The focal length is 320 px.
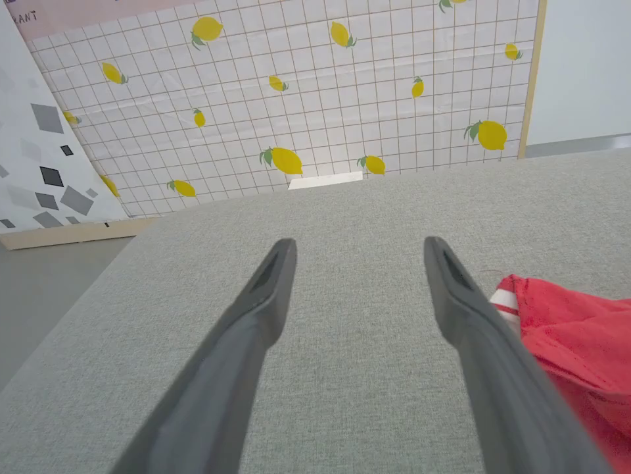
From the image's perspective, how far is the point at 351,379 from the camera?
0.205 meters

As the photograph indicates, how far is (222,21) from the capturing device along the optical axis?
760 mm

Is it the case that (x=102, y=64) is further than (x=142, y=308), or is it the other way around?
(x=102, y=64)

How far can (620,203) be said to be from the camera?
0.276 m

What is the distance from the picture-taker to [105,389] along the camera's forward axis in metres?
0.250

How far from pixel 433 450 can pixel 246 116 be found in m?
0.896

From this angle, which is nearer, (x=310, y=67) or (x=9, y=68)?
(x=310, y=67)

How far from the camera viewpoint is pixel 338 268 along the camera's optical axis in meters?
0.288

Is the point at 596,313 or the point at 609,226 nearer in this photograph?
the point at 596,313

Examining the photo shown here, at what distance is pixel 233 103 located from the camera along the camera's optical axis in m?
0.879

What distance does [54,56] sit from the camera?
84.7cm

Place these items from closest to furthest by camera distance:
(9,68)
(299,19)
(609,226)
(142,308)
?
(609,226) → (142,308) → (299,19) → (9,68)

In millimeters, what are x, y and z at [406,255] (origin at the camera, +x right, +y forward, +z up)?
(81, 279, -16)

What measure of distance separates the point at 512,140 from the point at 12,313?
63.32 inches

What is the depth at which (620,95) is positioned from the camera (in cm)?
90.2

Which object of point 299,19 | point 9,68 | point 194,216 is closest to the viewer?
point 194,216

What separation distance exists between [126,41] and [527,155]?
4.129 feet

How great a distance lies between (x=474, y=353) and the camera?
0.072 metres

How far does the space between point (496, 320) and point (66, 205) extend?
1.422 meters

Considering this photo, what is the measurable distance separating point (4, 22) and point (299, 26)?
0.745 m

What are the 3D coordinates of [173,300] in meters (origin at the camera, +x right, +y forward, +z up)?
(-0.131, 0.311, -0.058)

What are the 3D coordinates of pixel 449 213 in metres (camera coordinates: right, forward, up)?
(0.139, 0.318, 0.025)

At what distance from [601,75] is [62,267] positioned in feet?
6.266
